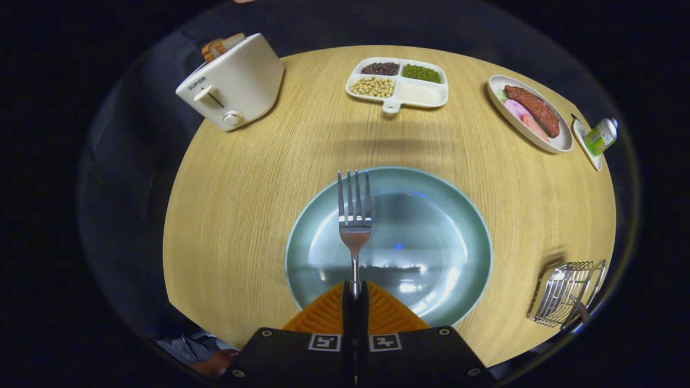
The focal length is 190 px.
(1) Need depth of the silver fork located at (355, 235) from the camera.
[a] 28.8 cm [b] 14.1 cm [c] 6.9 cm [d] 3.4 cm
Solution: b
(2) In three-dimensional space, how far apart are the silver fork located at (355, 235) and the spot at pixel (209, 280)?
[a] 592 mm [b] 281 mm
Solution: b
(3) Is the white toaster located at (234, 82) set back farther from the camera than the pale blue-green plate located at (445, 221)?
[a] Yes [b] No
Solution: a
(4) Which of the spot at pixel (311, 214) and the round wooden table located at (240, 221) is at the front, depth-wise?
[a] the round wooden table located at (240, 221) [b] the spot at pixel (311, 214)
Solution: b
